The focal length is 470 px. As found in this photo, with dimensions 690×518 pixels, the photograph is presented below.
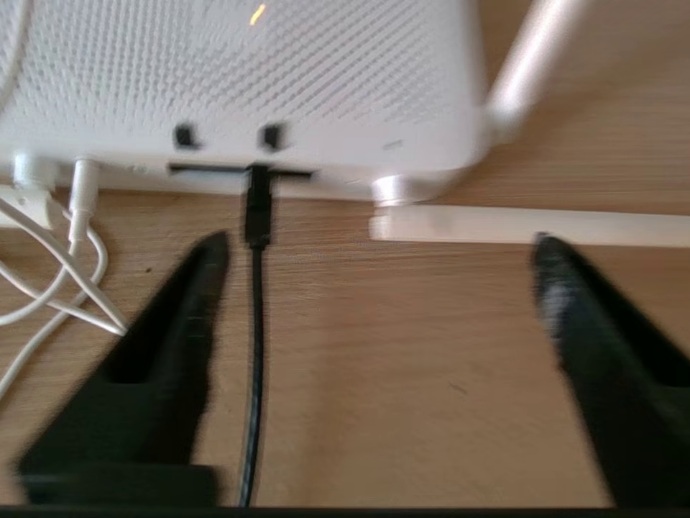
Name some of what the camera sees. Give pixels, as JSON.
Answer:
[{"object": "ethernet cable", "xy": [254, 346]}]

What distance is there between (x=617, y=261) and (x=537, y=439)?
10.1 cm

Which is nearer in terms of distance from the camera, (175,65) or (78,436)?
(78,436)

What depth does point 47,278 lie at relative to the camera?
18.8 centimetres

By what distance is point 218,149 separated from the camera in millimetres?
181

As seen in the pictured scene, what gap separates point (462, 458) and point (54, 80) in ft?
0.733

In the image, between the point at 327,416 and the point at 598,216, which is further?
the point at 598,216

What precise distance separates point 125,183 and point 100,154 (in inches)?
0.87

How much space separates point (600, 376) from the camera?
0.084 meters

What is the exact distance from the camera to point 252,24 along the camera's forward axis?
0.198m

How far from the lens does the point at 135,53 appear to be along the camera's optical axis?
0.611 feet

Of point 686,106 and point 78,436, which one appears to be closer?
point 78,436

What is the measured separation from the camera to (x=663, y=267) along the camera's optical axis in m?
0.238

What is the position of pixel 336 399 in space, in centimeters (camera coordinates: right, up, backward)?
(-0.4, -5.9, -19.3)

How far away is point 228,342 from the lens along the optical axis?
0.192 m

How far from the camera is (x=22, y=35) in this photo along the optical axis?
18.0 centimetres

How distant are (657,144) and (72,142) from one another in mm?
297

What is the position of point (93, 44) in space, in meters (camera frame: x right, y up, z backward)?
(-0.100, 0.085, -0.184)
